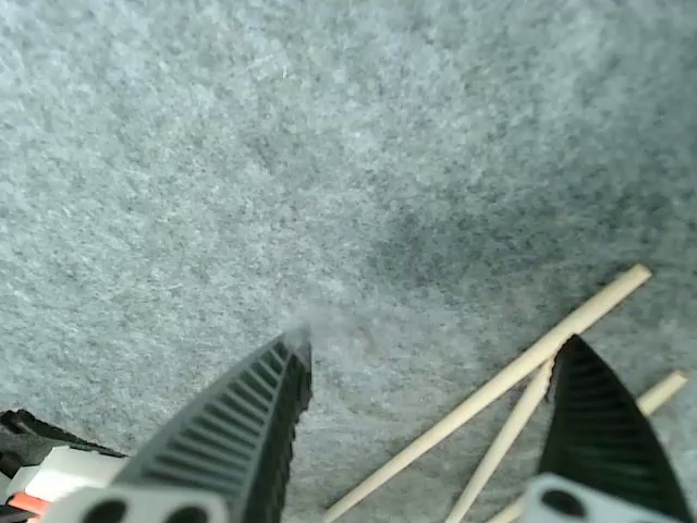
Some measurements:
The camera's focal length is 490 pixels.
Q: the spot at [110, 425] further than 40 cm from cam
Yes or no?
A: No
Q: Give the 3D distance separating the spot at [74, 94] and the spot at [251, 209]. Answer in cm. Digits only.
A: 5.0
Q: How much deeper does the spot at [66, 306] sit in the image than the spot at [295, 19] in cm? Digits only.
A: 6.4
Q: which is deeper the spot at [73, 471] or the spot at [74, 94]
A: spot at [73, 471]
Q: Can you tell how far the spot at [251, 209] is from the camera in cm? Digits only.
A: 13.4
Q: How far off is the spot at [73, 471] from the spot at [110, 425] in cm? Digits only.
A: 4.1
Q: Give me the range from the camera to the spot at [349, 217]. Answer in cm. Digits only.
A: 13.2
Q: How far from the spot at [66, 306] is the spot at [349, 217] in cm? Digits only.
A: 10.5
